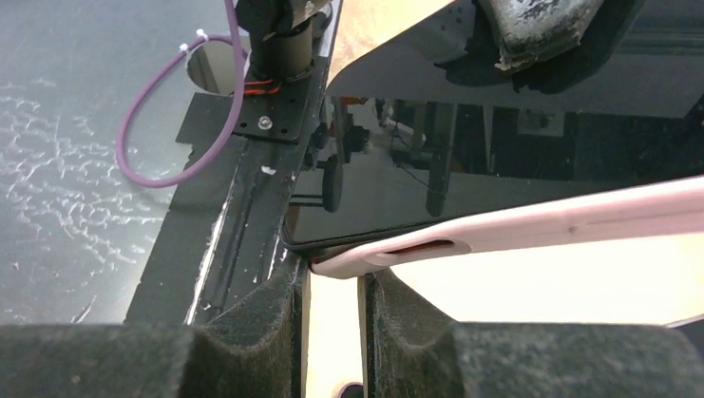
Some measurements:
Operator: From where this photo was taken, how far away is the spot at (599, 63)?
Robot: Around 7.8 cm.
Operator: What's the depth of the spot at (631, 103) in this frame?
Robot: Around 7.4 cm.
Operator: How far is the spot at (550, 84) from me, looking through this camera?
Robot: Around 8.1 cm.
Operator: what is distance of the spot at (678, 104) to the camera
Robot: Around 7.2 cm.
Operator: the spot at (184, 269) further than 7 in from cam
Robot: Yes.
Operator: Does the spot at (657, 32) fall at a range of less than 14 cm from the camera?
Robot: Yes.
